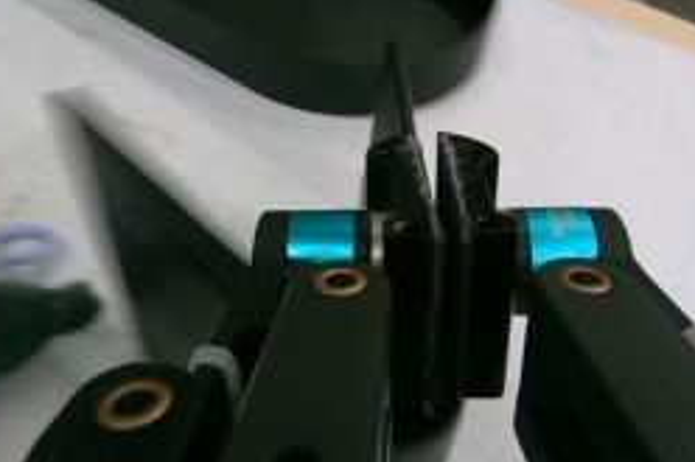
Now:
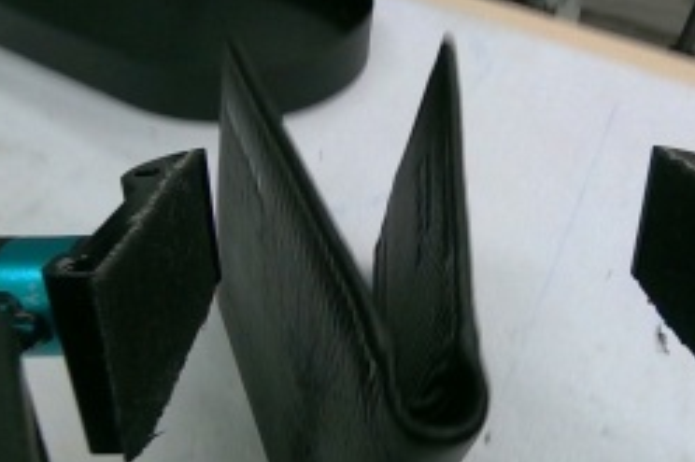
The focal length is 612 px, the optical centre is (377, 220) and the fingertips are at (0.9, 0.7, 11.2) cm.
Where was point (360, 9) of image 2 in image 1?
out of view
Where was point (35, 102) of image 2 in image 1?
[160, 78]
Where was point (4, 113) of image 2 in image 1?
[133, 88]
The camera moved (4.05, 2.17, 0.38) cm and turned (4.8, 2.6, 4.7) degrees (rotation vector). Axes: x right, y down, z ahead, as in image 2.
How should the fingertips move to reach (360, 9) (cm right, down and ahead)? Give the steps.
In image 1: out of view, so can't triangulate
Estimated depth ~ 33.8 cm
Right of the camera = (x - centre x) * depth / focal length = (360 - 377) * 33.8 / 612 = -0.9 cm
Down from the camera = (y - centre y) * depth / focal length = (9 - 220) * 33.8 / 612 = -11.7 cm
From the fingertips = (right, down, depth) - fingertips = (-0.9, -11.7, 33.8) - (0.9, 0.7, 11.2) = (-1.8, -12.4, 22.6) cm
Would the fingertips close on that exact spot? no
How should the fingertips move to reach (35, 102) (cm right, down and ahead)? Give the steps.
In image 1: (160, 78)
Lens distortion: small
Without the rotation = (160, 78) rotated by (-4.8, -2.6, -4.7) degrees = (123, 148)
Parallax in x = 123 - 35 = 88 px
Pixels from centre = 123 - 377 = -254 px
Depth = (focal length * move right - pixels from centre * move ahead) / parallax = (612 * 4.05 - (-254) * 0.38) / 88 = (2478.6 - (-96.52)) / 88 = 2575.12 / 88 = 29.3 cm
Right of the camera ~ -16.6 cm
Down from the camera ~ -5.7 cm
From the fingertips = (right, down, depth) - fingertips = (-16.6, -5.7, 29.3) - (0.9, 0.7, 11.2) = (-17.5, -6.4, 18.1) cm
Would the fingertips close on that exact spot? no
